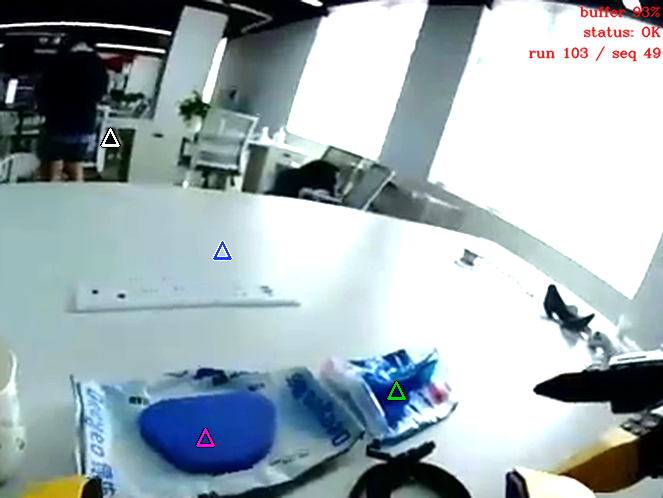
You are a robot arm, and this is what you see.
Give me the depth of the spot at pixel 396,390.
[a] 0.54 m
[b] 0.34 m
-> b
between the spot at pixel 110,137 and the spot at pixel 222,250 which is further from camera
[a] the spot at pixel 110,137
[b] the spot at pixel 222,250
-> a
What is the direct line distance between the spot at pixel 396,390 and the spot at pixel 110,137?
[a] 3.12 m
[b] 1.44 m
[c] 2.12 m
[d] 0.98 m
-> a
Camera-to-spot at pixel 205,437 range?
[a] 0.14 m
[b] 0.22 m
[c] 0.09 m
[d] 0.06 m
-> b
